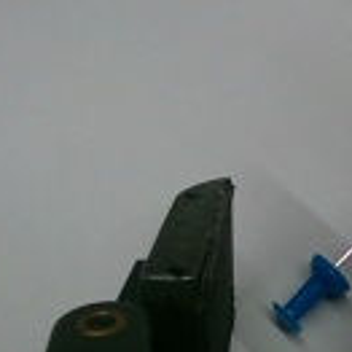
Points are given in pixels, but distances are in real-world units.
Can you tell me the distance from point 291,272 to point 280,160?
2.6 cm

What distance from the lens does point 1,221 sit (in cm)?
12.9

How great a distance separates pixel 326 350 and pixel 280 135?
0.155 ft

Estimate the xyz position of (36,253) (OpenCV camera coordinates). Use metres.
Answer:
(-0.027, 0.016, 0.123)

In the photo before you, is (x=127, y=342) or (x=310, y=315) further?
(x=310, y=315)

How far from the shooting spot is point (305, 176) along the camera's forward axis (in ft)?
0.391

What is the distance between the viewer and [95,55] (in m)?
0.149

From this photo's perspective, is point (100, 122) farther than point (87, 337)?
Yes

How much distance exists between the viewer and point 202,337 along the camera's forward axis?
0.070 meters

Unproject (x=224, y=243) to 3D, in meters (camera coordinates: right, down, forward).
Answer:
(0.007, 0.010, 0.084)

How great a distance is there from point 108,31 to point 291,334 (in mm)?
89

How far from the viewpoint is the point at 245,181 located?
4.79 inches

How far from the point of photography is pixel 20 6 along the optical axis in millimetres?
163

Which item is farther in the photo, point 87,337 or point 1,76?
point 1,76

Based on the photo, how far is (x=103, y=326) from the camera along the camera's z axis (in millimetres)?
68

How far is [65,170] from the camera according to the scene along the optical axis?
13.2 centimetres
